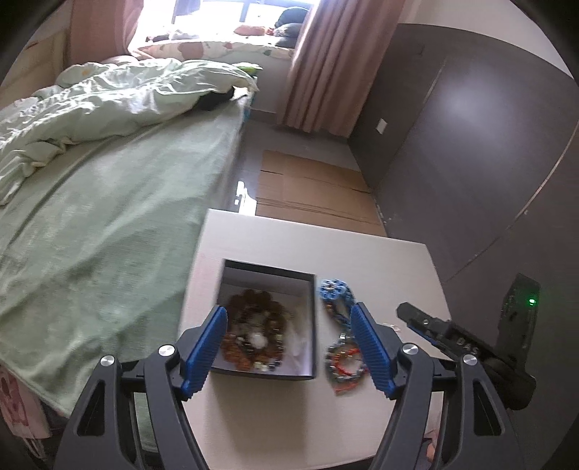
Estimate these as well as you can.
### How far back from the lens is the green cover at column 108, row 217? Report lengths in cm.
Approximately 27.6cm.

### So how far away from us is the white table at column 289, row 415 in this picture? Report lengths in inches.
Approximately 7.7in.

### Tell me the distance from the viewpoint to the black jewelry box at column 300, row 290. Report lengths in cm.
Approximately 26.4cm.

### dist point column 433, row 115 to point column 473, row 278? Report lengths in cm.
Approximately 74.7cm.

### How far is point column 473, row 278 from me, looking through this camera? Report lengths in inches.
Approximately 22.0in.

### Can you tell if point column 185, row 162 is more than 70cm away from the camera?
No.

